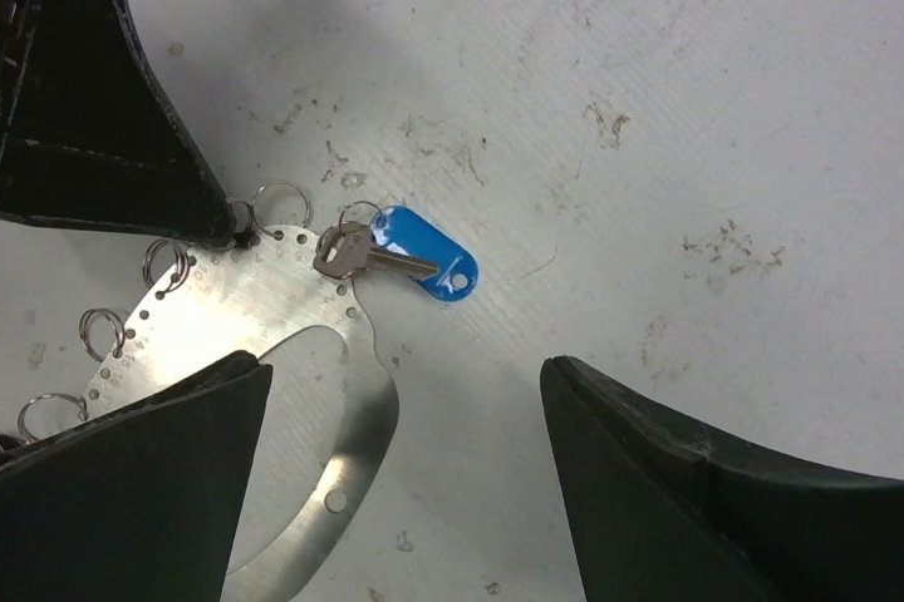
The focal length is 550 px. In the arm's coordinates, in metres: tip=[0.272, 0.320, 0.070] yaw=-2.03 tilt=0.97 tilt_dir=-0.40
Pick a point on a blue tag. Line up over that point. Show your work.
Blue tag: at (436, 253)
Spot straight below the gripper: (419, 362)
Error right in the picture: about 0.007 m
Error up in the picture: about 0.042 m
Picture right, in the arm's axes = (cos(yaw), sin(yaw)) = (cos(-2.03), sin(-2.03)) = (-0.443, -0.896)
Picture up, in the arm's axes = (-sin(yaw), cos(yaw)) = (0.896, -0.443)
Move = error right * picture right + error up * picture up = 0.007 * (-0.443, -0.896) + 0.042 * (0.896, -0.443) = (0.035, -0.025) m
Target = tip + move = (0.272, 0.320) + (0.035, -0.025) = (0.307, 0.295) m
Distance to move = sqrt(0.035^2 + (-0.025)^2) = 0.043 m
Already lined up (within 0.02 m)? 0.043 >= 0.02, so no
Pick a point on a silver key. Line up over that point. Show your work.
Silver key: at (368, 257)
Spot straight below the gripper: (419, 362)
Error right in the picture: about -0.020 m
Error up in the picture: about 0.040 m
Picture right, in the arm's axes = (cos(yaw), sin(yaw)) = (cos(-2.03), sin(-2.03)) = (-0.443, -0.896)
Picture up, in the arm's axes = (-sin(yaw), cos(yaw)) = (0.896, -0.443)
Move = error right * picture right + error up * picture up = -0.020 * (-0.443, -0.896) + 0.040 * (0.896, -0.443) = (0.045, 0.000) m
Target = tip + move = (0.272, 0.320) + (0.045, 0.000) = (0.317, 0.320) m
Distance to move = sqrt(0.045^2 + 0.000^2) = 0.045 m
Already lined up (within 0.02 m)? 0.045 >= 0.02, so no
